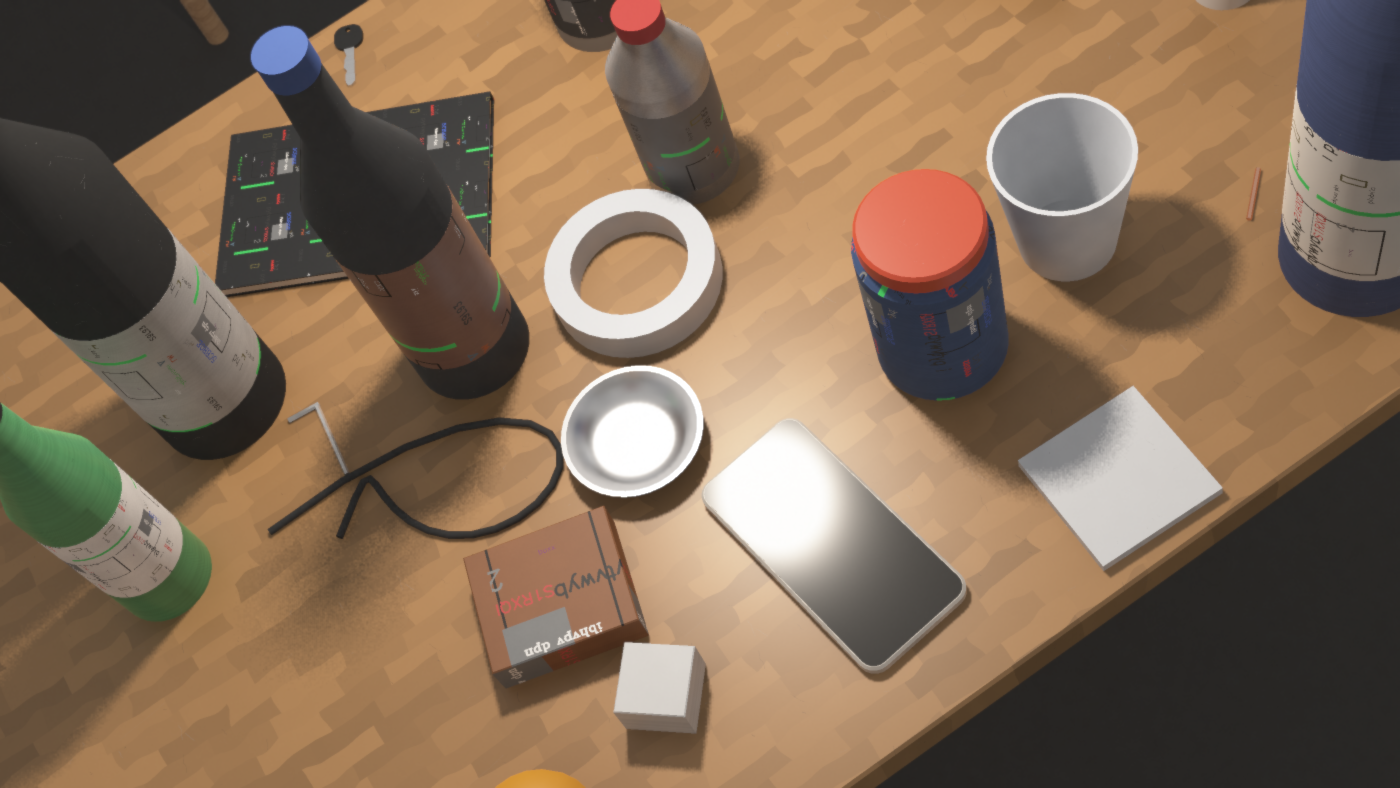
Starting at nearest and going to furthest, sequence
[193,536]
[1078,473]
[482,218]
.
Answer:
[1078,473], [193,536], [482,218]

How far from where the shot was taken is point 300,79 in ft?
2.965

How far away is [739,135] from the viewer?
1.196m

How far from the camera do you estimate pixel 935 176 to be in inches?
38.76

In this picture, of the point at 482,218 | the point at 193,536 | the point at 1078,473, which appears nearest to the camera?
the point at 1078,473

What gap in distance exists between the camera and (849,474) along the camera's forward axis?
1.054 metres

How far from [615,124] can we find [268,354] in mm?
275

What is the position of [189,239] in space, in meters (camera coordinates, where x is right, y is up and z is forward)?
(-0.351, 0.106, 1.253)

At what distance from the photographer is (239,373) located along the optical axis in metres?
1.119

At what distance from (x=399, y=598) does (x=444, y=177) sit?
297 millimetres

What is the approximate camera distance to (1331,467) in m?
1.733

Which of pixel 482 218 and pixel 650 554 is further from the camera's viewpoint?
pixel 482 218

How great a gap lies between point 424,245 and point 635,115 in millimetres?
170

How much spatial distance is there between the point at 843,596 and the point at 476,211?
372 mm

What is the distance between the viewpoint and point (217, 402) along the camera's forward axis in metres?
1.115

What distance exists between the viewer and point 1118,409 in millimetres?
1039

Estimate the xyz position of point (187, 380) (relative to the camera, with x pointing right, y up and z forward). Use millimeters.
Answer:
(-305, 8, 1086)

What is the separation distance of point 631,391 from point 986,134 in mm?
279

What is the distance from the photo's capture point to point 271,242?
48.19 inches

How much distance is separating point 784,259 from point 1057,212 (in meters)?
0.197

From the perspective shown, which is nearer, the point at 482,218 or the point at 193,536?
the point at 193,536

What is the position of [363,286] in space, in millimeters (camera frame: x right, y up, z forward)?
(-191, 61, 1035)
